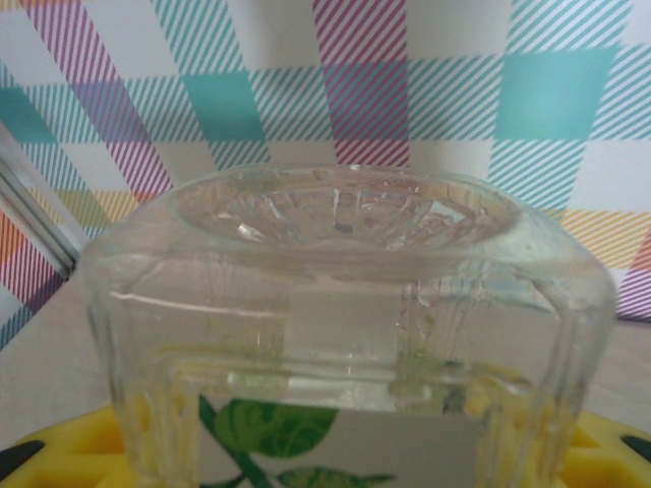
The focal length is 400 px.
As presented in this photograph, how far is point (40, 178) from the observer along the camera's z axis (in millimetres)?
682

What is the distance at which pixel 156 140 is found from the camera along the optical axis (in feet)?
1.799

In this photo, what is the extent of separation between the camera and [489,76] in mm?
376

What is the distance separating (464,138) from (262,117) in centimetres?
23.1

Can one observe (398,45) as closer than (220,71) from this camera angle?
Yes

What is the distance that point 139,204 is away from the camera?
655 millimetres

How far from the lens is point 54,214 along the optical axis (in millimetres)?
745

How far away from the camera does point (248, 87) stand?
1.489 ft

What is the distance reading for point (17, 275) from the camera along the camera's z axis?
74.0cm

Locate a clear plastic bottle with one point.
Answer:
(346, 305)

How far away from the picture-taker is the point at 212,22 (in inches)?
16.24

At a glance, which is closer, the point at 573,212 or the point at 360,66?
the point at 360,66

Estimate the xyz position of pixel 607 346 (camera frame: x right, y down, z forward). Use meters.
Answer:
(0.360, 0.126, 0.496)

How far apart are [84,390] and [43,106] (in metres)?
0.412

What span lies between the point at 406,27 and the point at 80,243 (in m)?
0.730

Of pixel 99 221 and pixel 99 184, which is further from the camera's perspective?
pixel 99 221

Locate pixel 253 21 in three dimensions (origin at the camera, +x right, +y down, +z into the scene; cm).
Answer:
(-6.8, -22.6, 40.0)
